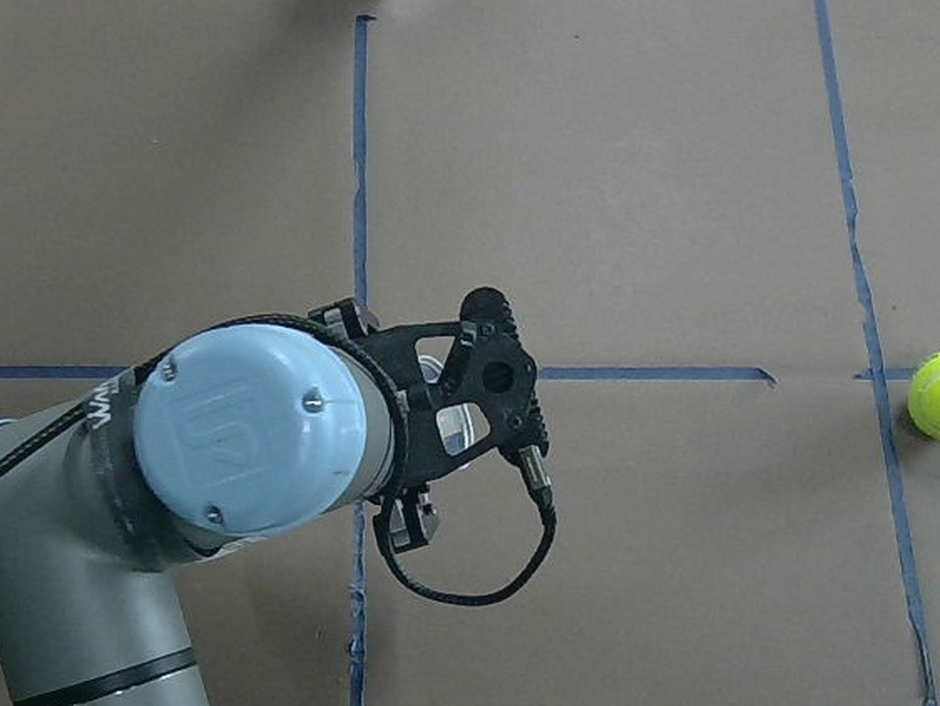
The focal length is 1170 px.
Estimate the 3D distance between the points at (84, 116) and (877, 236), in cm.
65.8
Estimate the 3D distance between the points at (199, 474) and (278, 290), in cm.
53.3
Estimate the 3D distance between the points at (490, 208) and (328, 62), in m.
0.20
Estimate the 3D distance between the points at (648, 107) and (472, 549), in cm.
42.3
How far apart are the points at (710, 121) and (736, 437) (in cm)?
29.0
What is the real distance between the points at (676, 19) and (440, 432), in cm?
65.4
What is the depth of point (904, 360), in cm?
89.7
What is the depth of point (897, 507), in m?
0.86
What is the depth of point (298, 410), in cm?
41.2
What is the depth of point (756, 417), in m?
0.89
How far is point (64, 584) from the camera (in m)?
0.45
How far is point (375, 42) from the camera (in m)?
1.02
